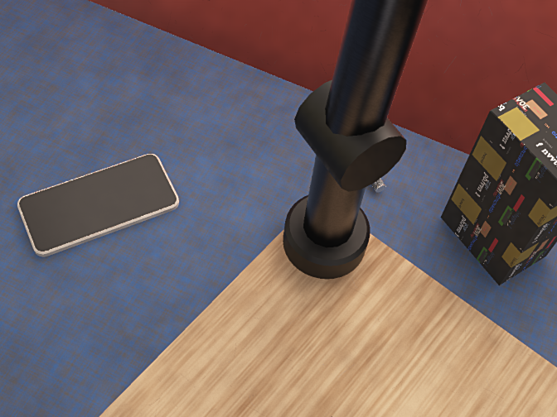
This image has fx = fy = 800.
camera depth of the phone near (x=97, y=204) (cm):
78
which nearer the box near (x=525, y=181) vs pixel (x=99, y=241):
box near (x=525, y=181)
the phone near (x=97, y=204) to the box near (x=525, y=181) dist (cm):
40
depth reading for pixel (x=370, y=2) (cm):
49
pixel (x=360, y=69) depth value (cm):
54
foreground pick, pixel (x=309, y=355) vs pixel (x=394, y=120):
pixel (x=309, y=355)
